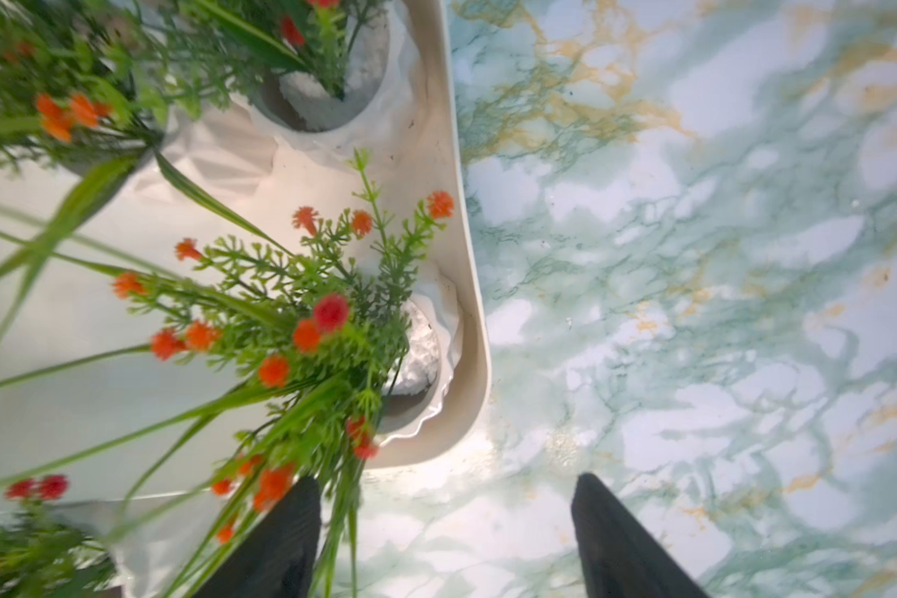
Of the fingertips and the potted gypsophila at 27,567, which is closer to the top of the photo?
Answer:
the fingertips
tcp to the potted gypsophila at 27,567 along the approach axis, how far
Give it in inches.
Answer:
~1.9 in
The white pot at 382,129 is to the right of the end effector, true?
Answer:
no
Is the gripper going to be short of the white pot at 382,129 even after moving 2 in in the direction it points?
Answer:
yes
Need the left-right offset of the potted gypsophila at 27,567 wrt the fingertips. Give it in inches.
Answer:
left by 8.7 in
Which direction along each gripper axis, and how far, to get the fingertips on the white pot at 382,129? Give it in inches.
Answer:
left by 1.1 in, up by 2.9 in and forward by 4.9 in
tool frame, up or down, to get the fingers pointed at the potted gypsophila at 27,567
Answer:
down
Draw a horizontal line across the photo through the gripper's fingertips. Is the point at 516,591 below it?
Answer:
yes
